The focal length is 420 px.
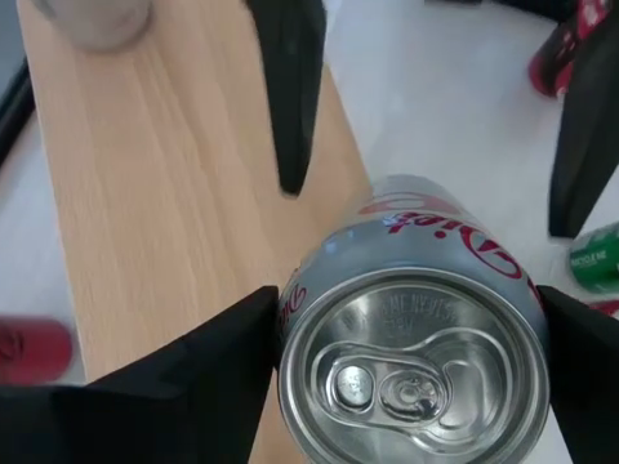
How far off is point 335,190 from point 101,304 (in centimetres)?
15.9

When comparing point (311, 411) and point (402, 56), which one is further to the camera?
point (402, 56)

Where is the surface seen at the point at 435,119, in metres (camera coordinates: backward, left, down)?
(-0.442, -0.137, -0.122)

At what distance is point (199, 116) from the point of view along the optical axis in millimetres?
287

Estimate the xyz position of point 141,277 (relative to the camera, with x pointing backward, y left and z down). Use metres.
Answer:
(-0.263, 0.102, 0.028)

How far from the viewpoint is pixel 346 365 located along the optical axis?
81 mm

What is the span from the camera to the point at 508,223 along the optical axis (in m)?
0.412

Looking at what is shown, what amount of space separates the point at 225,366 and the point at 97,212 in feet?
0.771

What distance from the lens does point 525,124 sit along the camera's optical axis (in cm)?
43.8

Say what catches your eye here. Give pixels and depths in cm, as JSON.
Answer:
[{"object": "light-wood shelf", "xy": [148, 193], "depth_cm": 27.6}, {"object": "silver Diet Coke can", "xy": [406, 374], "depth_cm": 7.9}]

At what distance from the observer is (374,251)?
0.083 m

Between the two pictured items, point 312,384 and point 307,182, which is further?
point 307,182

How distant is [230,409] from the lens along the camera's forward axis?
76 millimetres

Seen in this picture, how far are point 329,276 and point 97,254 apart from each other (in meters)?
0.227

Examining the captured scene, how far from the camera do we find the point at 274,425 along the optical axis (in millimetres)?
235

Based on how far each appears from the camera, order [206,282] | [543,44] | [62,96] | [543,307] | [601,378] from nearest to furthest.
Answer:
[601,378] → [543,307] → [206,282] → [62,96] → [543,44]

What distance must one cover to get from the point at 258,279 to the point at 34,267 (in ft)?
0.906

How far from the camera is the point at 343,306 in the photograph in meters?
0.080
